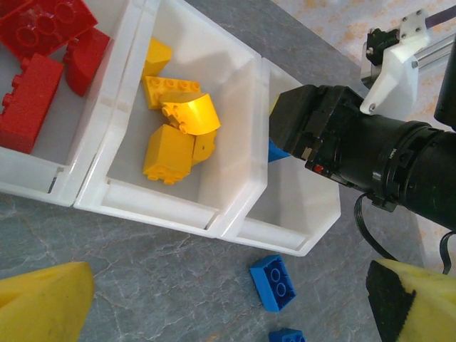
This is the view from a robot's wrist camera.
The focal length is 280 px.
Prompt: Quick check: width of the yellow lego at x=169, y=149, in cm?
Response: About 3.9 centimetres

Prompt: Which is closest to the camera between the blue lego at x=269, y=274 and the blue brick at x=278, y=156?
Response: The blue lego

